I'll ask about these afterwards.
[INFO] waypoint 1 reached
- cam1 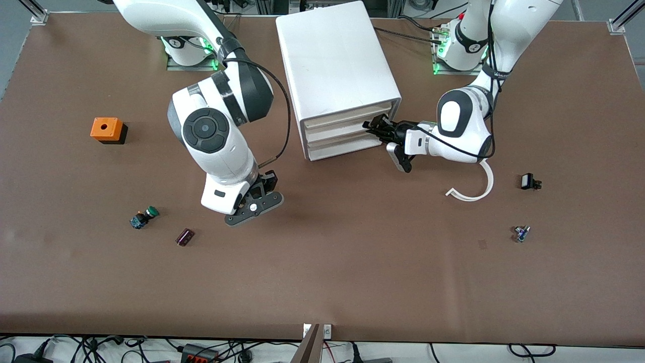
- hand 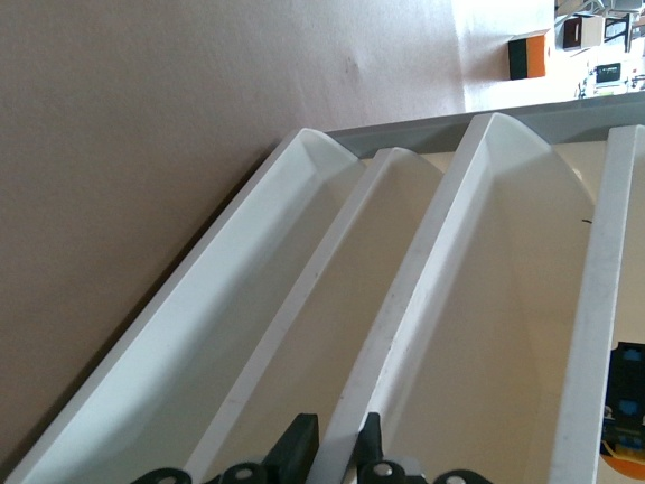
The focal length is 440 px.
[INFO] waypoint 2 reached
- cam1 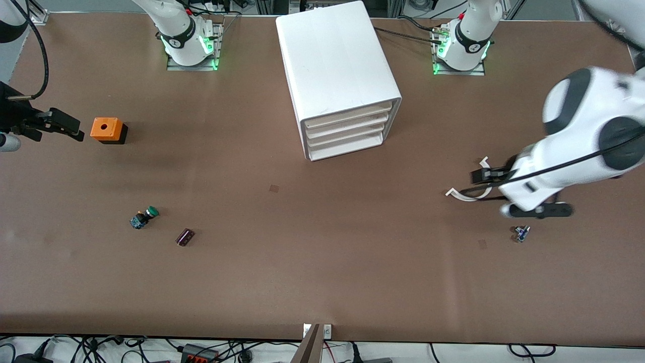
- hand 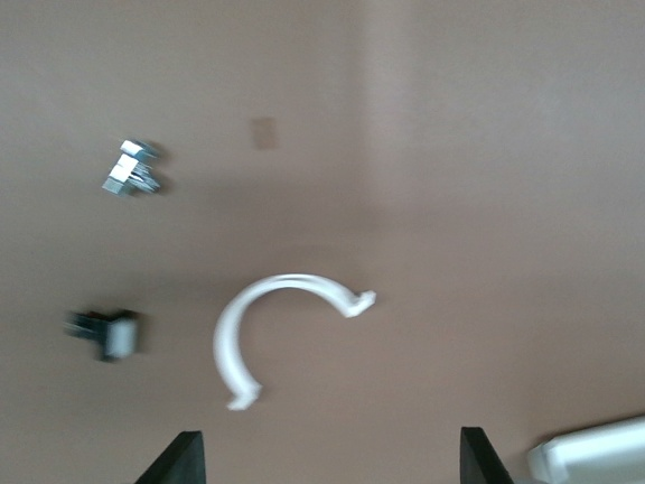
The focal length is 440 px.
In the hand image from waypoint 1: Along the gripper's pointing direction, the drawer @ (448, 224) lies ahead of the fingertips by 40mm.
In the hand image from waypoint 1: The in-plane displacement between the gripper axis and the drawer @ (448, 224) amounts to 50mm right and 81mm up.
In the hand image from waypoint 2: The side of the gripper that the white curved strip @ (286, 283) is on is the left.
